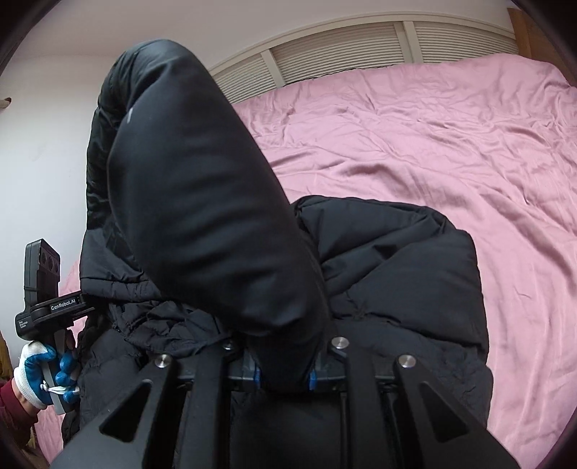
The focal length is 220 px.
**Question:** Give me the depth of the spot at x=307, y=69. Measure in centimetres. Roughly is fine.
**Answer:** 86

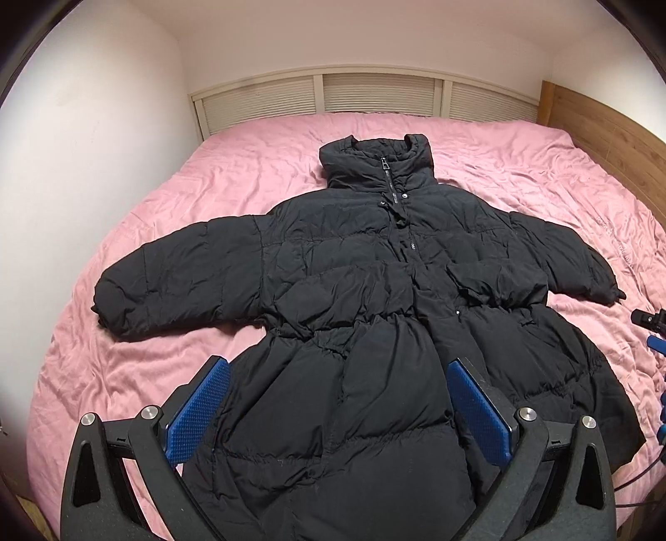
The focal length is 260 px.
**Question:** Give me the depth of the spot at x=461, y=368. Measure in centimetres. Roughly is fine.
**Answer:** 9

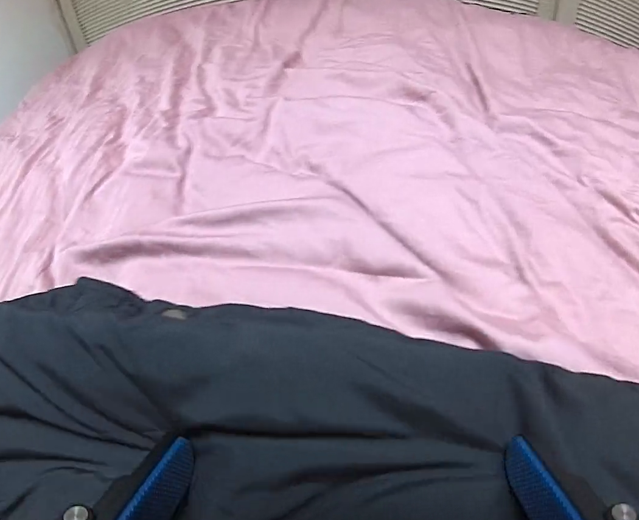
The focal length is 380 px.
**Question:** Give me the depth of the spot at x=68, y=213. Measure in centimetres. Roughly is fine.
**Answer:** 31

